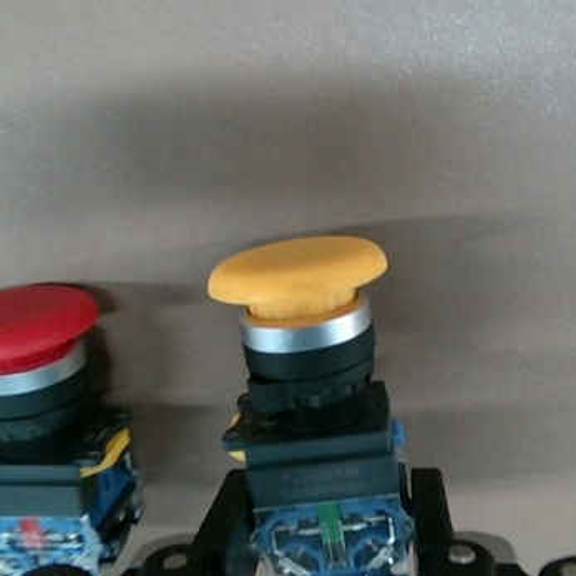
1. If image x increased to the left instead, would the x of the red button located at x=12, y=331 minus the x of the yellow button located at x=299, y=278 be negative or positive?
positive
2. Which way, left or right in the camera view, would the red button located at x=12, y=331 need to slide to close the horizontal gap with the yellow button located at x=299, y=278?
right
